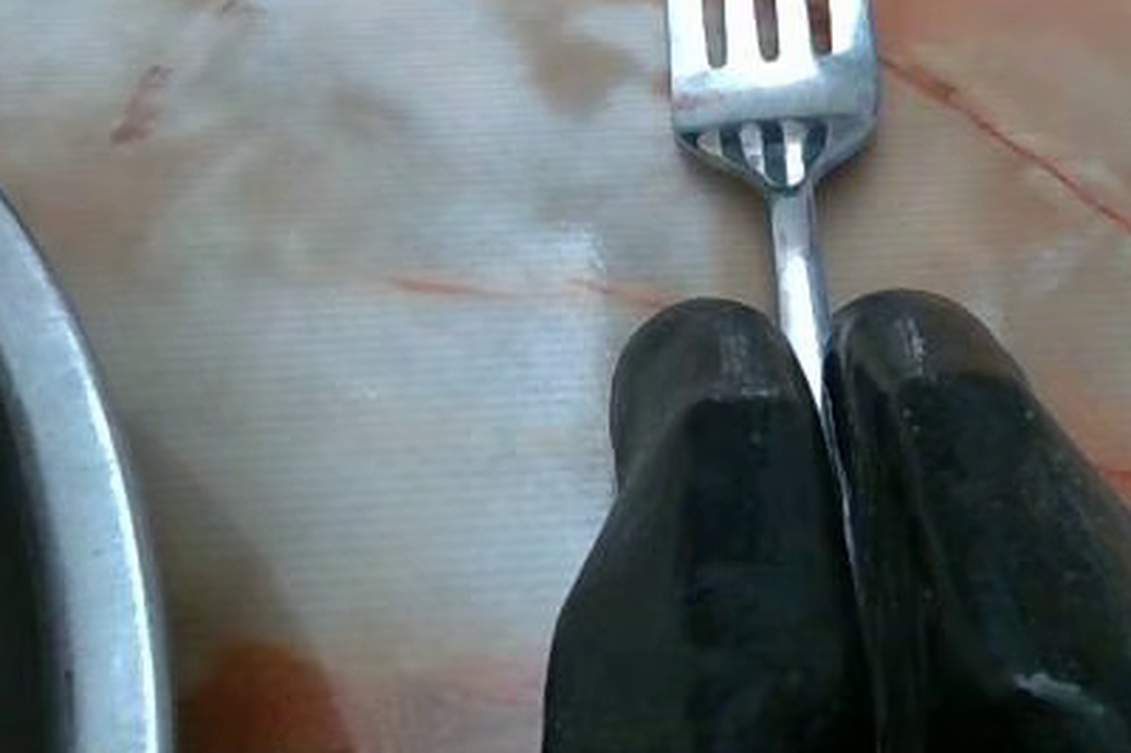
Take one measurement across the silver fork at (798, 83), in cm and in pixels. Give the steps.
Real size ≈ 2.4 cm
Endpoints: (673, 91), (876, 79)
Size in pixels = √((876 - 673)² + (91 - 79)²) = 203 px
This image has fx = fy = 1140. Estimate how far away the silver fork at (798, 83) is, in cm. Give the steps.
Distance from the camera = focal length × real size / size in pixels = 1140 × 2.4 / 203 = 13.5 cm
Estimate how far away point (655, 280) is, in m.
0.119
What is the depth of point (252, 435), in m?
0.107
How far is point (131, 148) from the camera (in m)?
0.130
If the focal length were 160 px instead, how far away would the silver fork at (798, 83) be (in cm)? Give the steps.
Distance from the camera = focal length × real size / size in pixels = 160 × 2.4 / 203 = 1.9 cm
